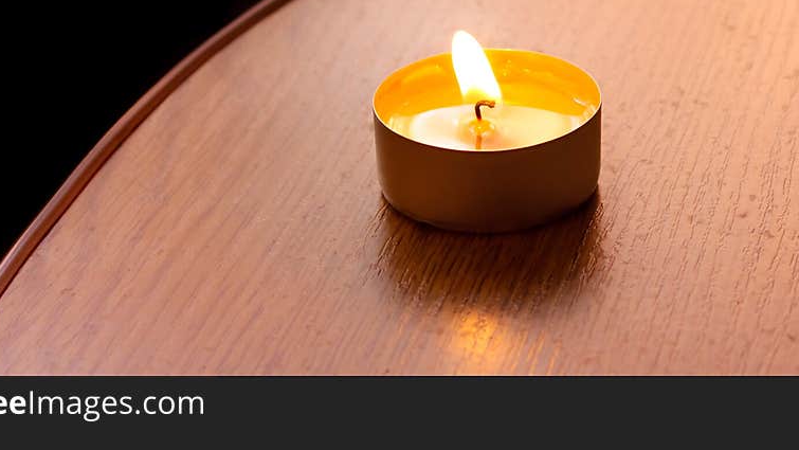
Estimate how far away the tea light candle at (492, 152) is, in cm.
44.9
